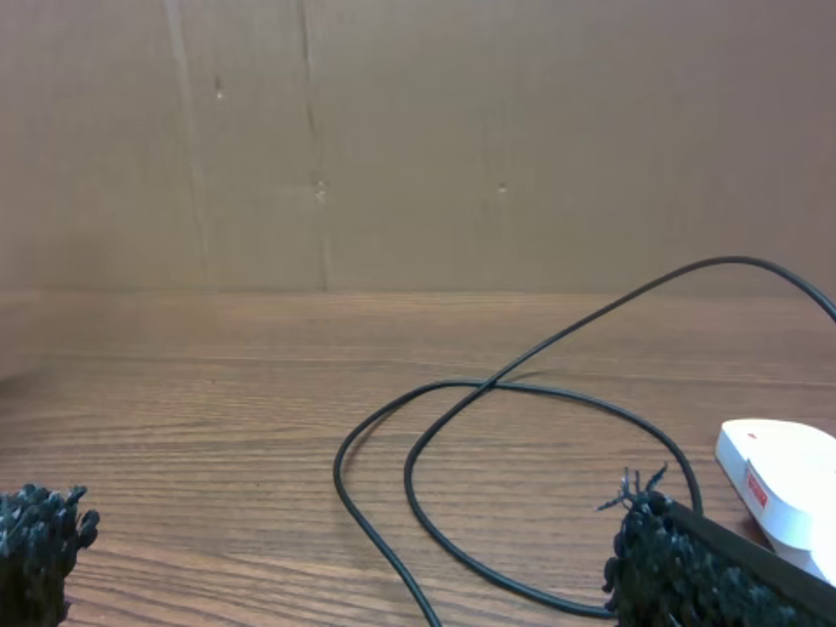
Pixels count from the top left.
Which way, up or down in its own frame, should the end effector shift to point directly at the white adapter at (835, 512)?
down
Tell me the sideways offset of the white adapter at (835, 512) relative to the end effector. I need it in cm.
right by 22.1 centimeters
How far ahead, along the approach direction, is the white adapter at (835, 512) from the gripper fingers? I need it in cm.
about 12.5 centimeters
